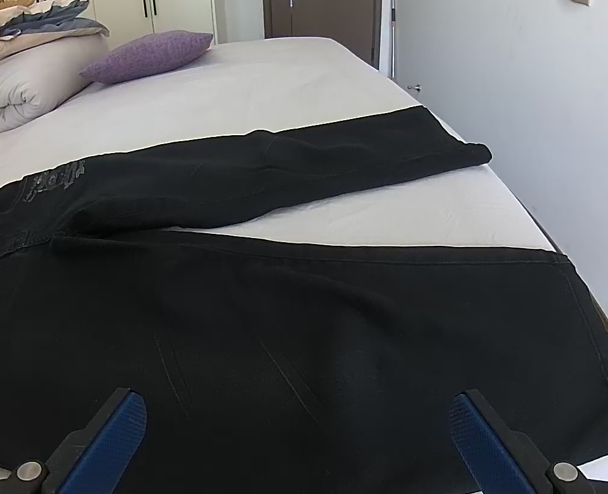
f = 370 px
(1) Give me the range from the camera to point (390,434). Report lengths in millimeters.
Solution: 214
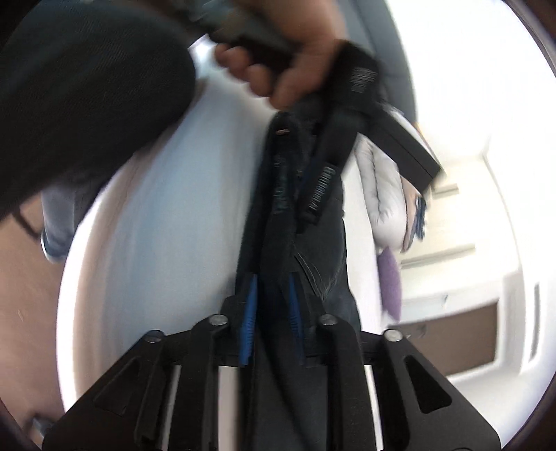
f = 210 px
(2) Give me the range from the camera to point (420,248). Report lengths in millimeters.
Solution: 2094
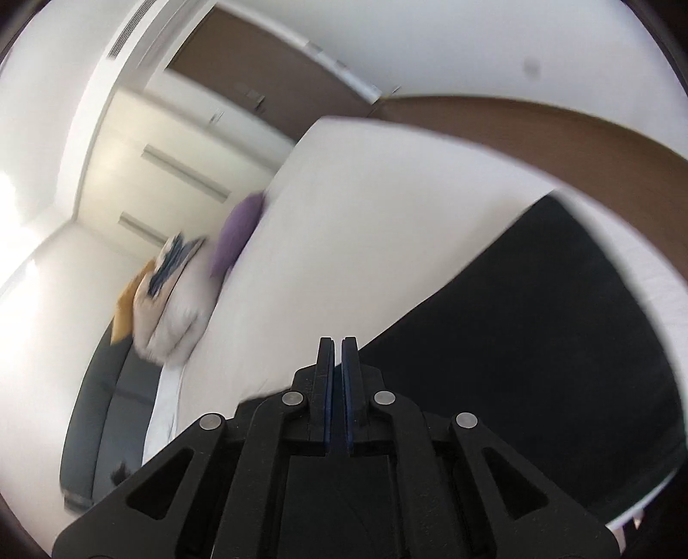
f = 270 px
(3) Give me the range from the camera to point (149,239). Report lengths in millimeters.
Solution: 2169
